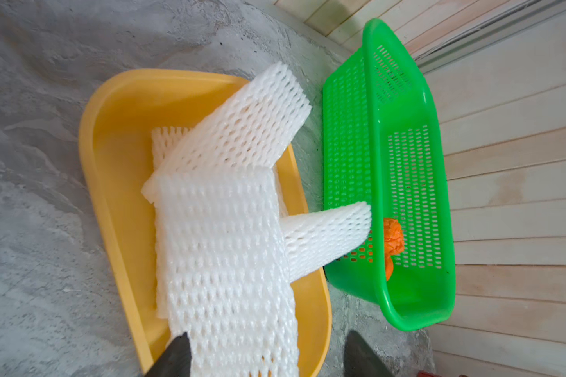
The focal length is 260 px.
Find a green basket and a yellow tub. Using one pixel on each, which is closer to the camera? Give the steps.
Green basket: pixel (409, 182), depth ≈ 47.8 cm
Yellow tub: pixel (109, 166), depth ≈ 18.9 cm
Compare the depths: 18.9 < 47.8
Closer: yellow tub
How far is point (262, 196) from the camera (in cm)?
18.2
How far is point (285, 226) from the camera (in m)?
0.188
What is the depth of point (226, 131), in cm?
18.1
